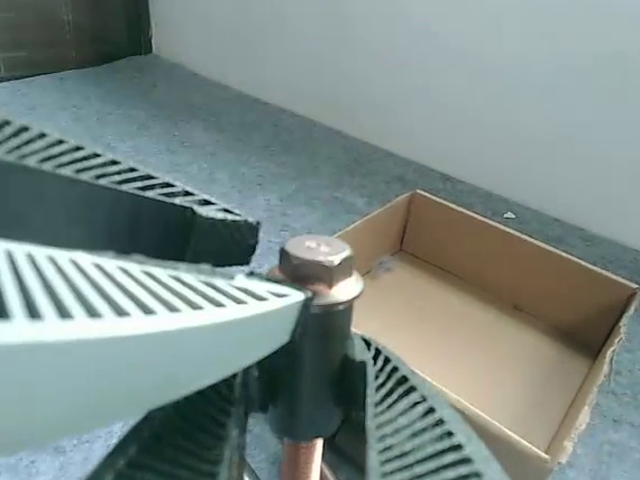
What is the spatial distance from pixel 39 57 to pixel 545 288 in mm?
651

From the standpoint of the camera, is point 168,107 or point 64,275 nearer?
point 64,275

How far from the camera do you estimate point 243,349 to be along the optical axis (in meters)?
0.09

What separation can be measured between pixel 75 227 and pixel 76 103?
53.8cm

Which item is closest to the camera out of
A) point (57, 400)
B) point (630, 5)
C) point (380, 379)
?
point (57, 400)

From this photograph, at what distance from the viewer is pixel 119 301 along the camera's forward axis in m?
0.07

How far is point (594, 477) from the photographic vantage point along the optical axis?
9.34 inches

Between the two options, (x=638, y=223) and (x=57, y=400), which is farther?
(x=638, y=223)

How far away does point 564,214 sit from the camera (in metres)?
0.44

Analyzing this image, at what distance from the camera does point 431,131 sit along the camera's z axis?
499mm

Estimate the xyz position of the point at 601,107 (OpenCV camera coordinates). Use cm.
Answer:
(22.0, -10.4, 39.2)

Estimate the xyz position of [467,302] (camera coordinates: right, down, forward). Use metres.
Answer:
(0.099, 0.042, 0.336)

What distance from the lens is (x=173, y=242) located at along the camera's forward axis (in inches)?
4.49

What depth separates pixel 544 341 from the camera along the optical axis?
1.019ft

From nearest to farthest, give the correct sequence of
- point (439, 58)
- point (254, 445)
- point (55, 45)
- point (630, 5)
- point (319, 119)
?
point (254, 445)
point (630, 5)
point (439, 58)
point (319, 119)
point (55, 45)

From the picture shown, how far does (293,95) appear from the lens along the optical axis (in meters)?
0.60

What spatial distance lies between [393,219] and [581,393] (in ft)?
0.51

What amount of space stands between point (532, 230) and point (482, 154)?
0.297 feet

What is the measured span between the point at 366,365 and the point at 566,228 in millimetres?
387

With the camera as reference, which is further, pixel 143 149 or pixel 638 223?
pixel 143 149

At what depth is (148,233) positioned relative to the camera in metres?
0.11

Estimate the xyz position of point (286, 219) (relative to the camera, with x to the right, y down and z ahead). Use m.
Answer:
(-0.027, -0.017, 0.411)
